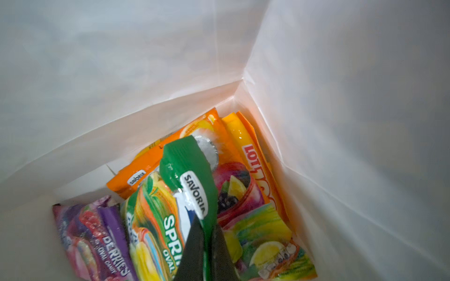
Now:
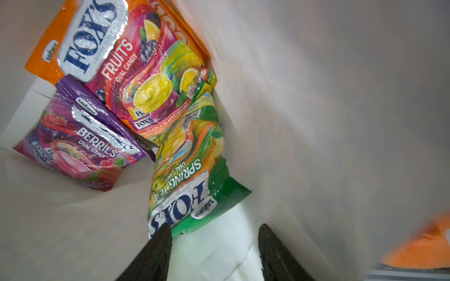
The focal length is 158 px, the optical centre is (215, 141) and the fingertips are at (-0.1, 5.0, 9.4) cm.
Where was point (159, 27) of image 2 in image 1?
[246, 186]
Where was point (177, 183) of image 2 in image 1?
out of view
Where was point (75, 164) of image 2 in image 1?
[81, 269]
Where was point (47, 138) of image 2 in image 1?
[75, 230]
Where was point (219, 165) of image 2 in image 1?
out of view
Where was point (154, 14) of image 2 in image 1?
[246, 174]
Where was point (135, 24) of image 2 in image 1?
[220, 177]
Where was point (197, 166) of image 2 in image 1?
out of view
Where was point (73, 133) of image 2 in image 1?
[100, 236]
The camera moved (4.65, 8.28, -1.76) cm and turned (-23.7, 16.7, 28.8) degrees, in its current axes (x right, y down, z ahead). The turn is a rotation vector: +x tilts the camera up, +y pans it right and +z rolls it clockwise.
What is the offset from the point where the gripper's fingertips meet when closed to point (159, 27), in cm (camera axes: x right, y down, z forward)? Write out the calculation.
In image 1: (246, 186)
Lens distortion: small, but non-square pixels can throw off triangulation
Depth by eye ≈ 16.2 cm
Right of the camera ≈ -5.7 cm
Down from the camera ≈ -11.0 cm
From the fingertips = (right, down, depth) − fingertips = (-5.7, -11.0, 16.2) − (-0.1, 5.0, 9.4) = (-5.6, -16.0, 6.8) cm
Between the fingers? no
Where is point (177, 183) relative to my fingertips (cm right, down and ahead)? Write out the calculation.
In image 1: out of view, so can't triangulate
Depth by eye ≈ 15.4 cm
Right of the camera ≈ -3.7 cm
Down from the camera ≈ 3.8 cm
From the fingertips = (right, down, depth) − fingertips = (-3.7, 3.8, 15.4) − (-0.1, 5.0, 9.4) = (-3.6, -1.2, 6.0) cm
Between the fingers? no
